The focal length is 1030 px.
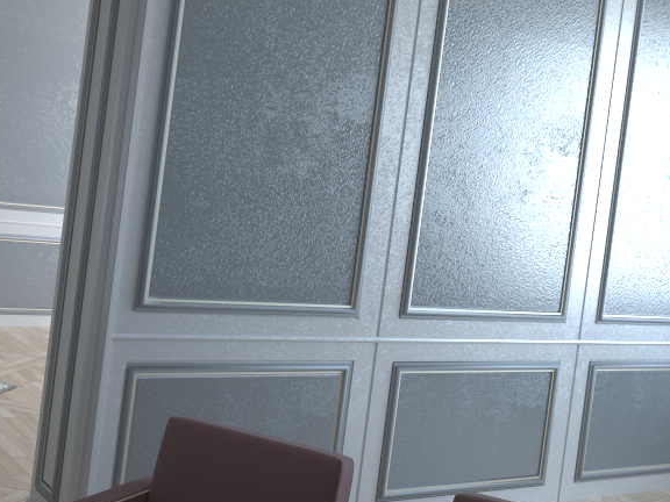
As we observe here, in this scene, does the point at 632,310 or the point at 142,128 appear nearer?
the point at 142,128

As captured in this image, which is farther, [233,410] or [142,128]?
[233,410]

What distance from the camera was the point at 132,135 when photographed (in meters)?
3.00

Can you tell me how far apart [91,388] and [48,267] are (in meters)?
3.79

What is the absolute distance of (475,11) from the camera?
3672 millimetres

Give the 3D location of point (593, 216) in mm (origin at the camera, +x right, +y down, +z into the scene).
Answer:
(1052, -140, 4164)

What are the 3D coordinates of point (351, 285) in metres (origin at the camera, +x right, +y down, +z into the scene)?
(0.06, 0.12, 3.53)

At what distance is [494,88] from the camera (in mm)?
3772

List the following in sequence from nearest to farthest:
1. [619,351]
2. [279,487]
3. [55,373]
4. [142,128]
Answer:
1. [279,487]
2. [142,128]
3. [55,373]
4. [619,351]

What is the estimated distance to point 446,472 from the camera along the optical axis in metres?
3.88

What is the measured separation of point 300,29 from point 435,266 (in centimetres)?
101

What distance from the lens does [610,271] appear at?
4.25 m

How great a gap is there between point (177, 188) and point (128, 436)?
757 mm

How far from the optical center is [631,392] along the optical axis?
442 cm

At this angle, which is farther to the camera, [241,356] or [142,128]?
[241,356]

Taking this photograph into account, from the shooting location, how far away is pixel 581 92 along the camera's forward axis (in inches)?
158

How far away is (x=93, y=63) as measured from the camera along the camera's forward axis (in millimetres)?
3149

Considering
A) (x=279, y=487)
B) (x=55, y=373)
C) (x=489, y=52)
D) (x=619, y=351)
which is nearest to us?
(x=279, y=487)

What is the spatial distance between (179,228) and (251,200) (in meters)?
0.26

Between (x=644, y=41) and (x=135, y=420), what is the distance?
2.56 m

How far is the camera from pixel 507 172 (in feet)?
12.7

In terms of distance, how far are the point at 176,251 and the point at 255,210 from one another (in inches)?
11.6

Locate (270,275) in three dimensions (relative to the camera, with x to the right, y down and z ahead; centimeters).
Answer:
(-21, 8, 334)
